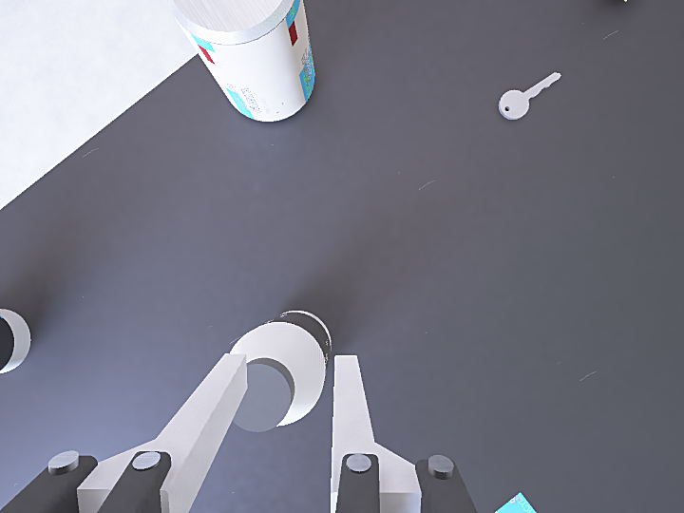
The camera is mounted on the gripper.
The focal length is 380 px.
the can @ x=253, y=51 z distance from camera = 21.4 cm.
distance camera to the key @ x=521, y=99 = 30.5 cm.
the spot at pixel x=297, y=408 to the bottle @ x=282, y=370 straight line = 3.2 cm.
